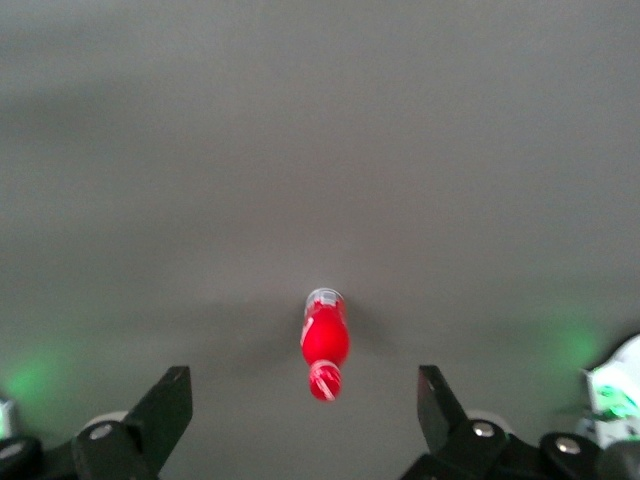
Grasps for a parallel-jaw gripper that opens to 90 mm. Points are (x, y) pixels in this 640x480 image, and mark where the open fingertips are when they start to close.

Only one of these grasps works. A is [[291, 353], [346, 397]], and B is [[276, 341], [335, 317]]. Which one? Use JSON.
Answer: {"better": "A", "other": "misses"}

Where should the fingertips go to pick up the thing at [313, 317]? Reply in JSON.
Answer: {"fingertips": [[290, 377], [357, 353]]}

